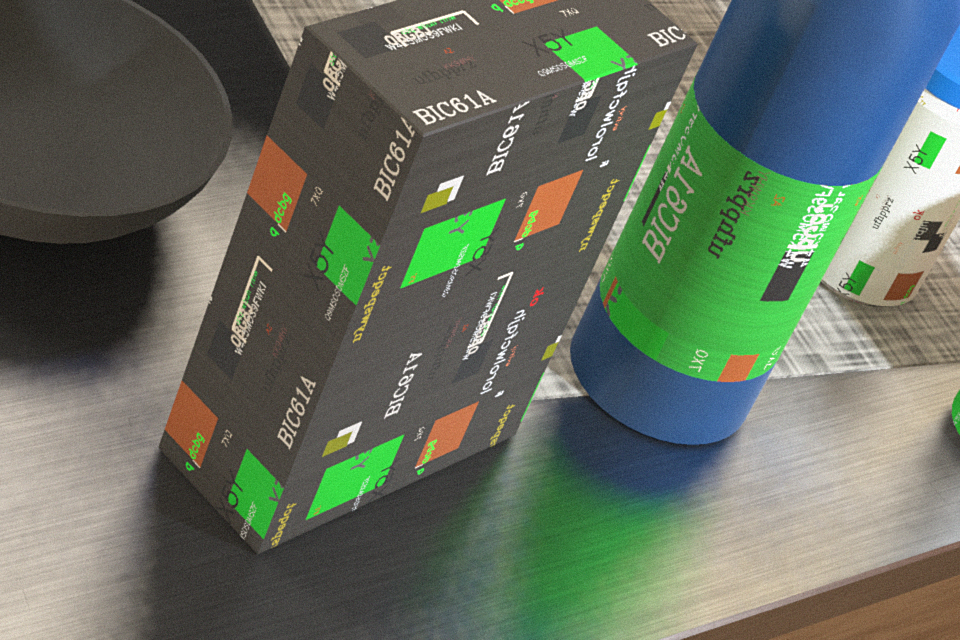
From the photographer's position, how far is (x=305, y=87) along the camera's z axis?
956 millimetres

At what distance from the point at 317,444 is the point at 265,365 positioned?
3.7 cm

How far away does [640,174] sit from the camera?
4.375 ft

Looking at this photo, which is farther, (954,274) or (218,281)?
(954,274)

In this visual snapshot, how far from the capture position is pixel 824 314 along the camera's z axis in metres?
1.297

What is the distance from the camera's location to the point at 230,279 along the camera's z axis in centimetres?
101.8

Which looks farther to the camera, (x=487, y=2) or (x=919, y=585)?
(x=919, y=585)

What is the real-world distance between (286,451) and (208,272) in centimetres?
17.2

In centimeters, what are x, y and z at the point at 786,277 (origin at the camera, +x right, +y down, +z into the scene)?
(13.0, -1.8, 112.9)

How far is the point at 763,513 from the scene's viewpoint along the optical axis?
117.5 centimetres

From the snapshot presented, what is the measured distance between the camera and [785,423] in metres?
1.227

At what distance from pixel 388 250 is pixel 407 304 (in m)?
0.045

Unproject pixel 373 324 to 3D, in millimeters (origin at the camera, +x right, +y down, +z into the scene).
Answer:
(-40, 2, 991)

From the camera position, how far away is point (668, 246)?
1.134 m

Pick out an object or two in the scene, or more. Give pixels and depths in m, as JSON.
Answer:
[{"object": "box", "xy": [413, 246], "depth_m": 0.971}]

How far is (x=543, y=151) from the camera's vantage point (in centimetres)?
99.3

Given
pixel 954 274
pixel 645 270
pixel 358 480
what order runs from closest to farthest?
pixel 358 480
pixel 645 270
pixel 954 274

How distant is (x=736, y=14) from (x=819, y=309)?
0.834 feet
